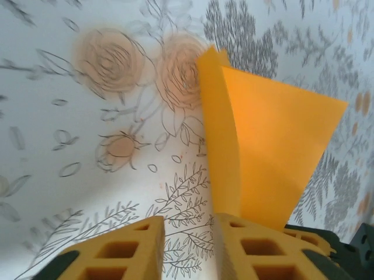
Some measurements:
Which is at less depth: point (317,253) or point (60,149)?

point (317,253)

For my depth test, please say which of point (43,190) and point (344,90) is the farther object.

point (344,90)

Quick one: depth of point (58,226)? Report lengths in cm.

about 9.5cm

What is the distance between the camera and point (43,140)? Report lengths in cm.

about 8.7cm

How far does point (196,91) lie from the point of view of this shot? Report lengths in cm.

about 13.2cm

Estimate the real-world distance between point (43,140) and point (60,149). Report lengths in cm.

about 0.7cm

